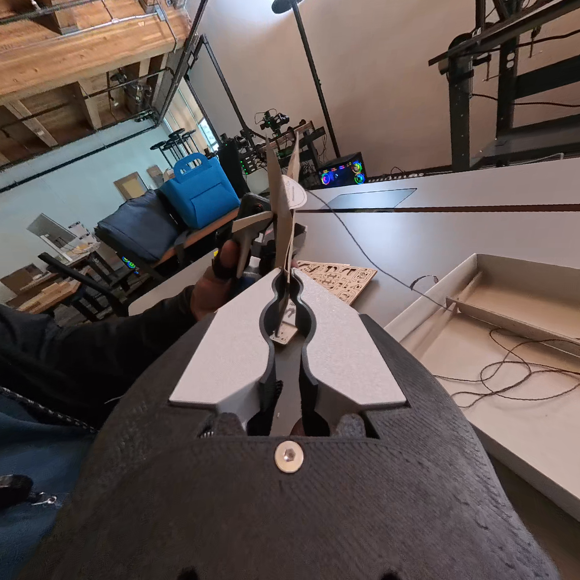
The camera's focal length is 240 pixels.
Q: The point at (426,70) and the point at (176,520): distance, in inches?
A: Close to 120.5 inches.
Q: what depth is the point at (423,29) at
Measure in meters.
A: Somewhere near 1.955 meters.
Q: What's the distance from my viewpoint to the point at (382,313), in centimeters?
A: It's roughly 30.3 centimeters from the lens.
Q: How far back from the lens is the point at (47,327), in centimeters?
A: The point at (47,327) sits about 35.3 centimeters away.
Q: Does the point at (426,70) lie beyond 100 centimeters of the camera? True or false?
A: true
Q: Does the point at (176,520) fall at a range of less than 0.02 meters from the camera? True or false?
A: false
